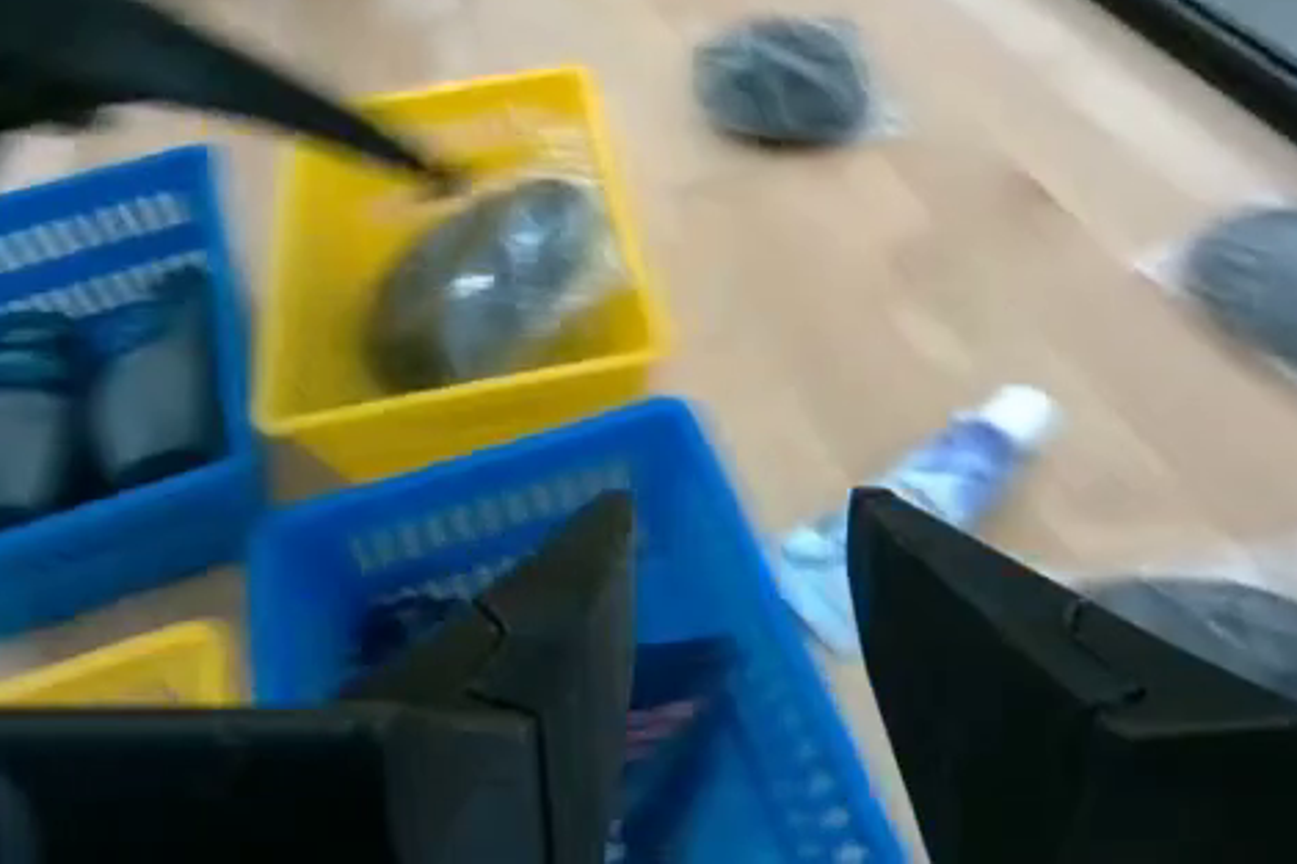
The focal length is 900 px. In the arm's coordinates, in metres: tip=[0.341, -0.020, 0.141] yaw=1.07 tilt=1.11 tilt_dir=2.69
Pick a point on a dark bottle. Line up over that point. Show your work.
Dark bottle: at (1, 426)
Where the gripper would land: (748, 855)
Error right in the image ≈ -0.208 m
Error up in the image ≈ 0.101 m
Image right, in the arm's axes = (cos(yaw), sin(yaw)) = (cos(1.07), sin(1.07)) = (0.480, 0.877)
Image up, in the arm's axes = (-sin(yaw), cos(yaw)) = (-0.877, 0.480)
Move = error right × image right + error up × image up = -0.208 × (0.480, 0.877) + 0.101 × (-0.877, 0.480) = (-0.188, -0.134) m
New position = tip + move = (0.341, -0.020) + (-0.188, -0.134) = (0.153, -0.154) m
Distance to move = √((-0.188)² + (-0.134)²) = 0.231 m
Lined up already (within 0.02 m)? 0.231 ≥ 0.02, so no
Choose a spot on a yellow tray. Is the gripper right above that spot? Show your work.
Yellow tray: at (503, 122)
Where the gripper would land: (748, 855)
Error right in the image ≈ -0.077 m
Error up in the image ≈ 0.242 m
Image right, in the arm's axes = (cos(yaw), sin(yaw)) = (cos(1.07), sin(1.07)) = (0.480, 0.877)
Image up, in the arm's axes = (-sin(yaw), cos(yaw)) = (-0.877, 0.480)
Move = error right × image right + error up × image up = -0.077 × (0.480, 0.877) + 0.242 × (-0.877, 0.480) = (-0.249, 0.049) m
New position = tip + move = (0.341, -0.020) + (-0.249, 0.049) = (0.092, 0.029) m
Distance to move = √((-0.249)² + 0.049²) = 0.254 m
Lined up (within 0.02 m)? 0.254 ≥ 0.02, so no
